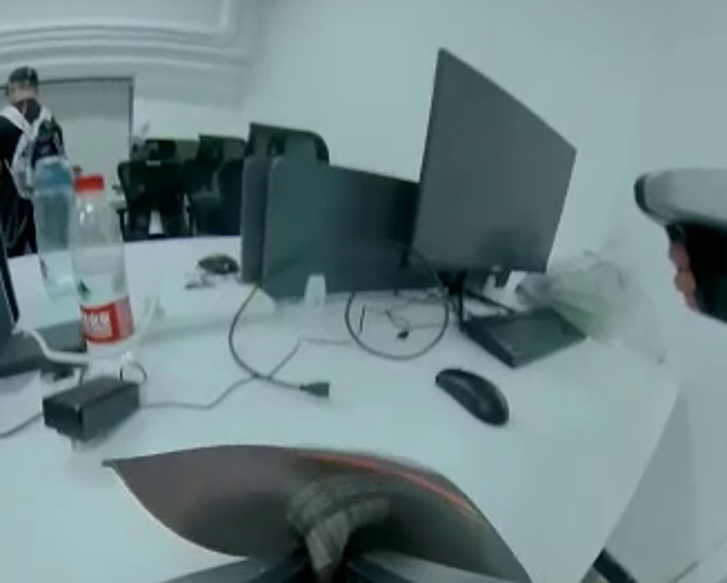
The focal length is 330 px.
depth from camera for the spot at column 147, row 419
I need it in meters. 0.280
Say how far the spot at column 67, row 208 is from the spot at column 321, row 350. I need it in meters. 0.544
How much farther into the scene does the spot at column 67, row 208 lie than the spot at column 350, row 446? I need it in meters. 0.186
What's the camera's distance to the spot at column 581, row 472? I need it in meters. 0.332
